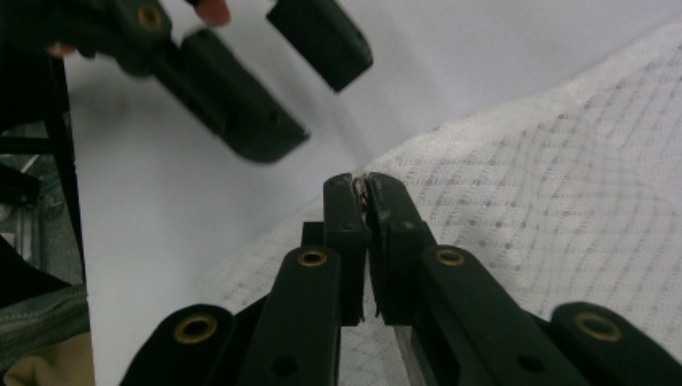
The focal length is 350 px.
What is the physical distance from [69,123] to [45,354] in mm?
176

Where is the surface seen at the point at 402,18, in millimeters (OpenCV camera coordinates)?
(35, -97, 194)

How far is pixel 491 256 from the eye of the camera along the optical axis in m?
0.121

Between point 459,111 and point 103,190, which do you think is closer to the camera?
point 459,111

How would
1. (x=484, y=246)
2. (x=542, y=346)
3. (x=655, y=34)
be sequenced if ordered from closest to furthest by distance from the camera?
(x=542, y=346) < (x=484, y=246) < (x=655, y=34)

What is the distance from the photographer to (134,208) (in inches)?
7.37

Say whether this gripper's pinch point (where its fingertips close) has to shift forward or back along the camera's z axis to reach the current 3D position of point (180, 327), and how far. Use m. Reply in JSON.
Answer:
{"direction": "back", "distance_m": 0.062}

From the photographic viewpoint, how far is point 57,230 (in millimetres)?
1071

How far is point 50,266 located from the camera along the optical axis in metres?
1.025

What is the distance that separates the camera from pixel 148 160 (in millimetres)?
198

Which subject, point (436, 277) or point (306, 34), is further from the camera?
point (306, 34)

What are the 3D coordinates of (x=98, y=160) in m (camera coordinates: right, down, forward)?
(-0.145, -0.020, 0.209)

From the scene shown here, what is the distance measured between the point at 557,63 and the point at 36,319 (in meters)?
0.381

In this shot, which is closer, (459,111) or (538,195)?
(538,195)

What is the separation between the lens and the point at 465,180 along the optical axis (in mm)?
135

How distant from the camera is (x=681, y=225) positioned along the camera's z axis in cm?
12.0

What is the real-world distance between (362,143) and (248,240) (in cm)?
6.9

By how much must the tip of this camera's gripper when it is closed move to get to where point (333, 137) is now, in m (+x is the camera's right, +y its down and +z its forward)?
(-0.012, -0.033, 0.059)

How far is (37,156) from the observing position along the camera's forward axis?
48.43 inches

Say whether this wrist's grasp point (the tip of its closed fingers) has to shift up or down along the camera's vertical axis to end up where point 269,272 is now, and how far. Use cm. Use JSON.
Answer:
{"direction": "down", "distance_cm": 2.8}

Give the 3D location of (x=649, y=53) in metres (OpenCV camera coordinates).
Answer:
(0.131, -0.059, 0.148)

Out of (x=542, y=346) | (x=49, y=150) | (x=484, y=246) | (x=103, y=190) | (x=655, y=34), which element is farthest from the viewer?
(x=49, y=150)

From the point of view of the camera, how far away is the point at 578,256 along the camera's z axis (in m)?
0.124

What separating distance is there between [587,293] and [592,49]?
11.1cm

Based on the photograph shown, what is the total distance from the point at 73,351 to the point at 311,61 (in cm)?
27.6

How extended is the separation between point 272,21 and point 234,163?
75 millimetres

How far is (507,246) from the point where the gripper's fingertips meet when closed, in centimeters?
5.4
